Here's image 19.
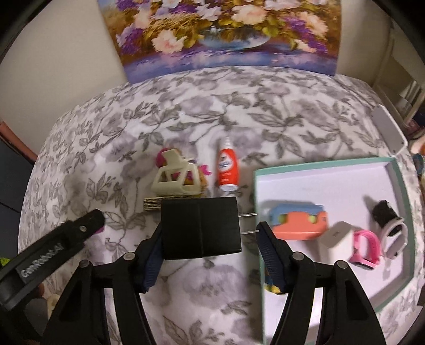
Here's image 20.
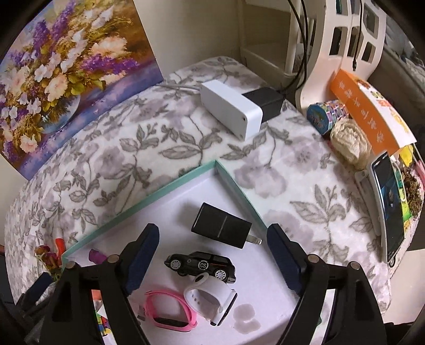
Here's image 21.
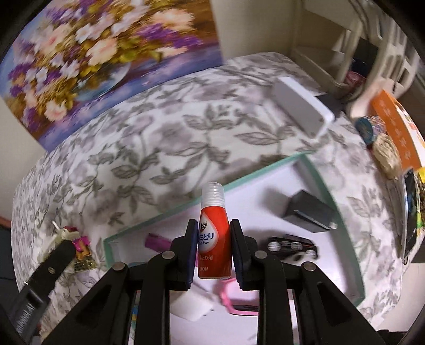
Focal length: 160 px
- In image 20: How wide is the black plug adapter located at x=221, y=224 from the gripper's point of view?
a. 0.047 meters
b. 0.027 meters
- b
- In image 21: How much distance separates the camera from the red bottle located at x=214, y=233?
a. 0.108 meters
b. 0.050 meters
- a
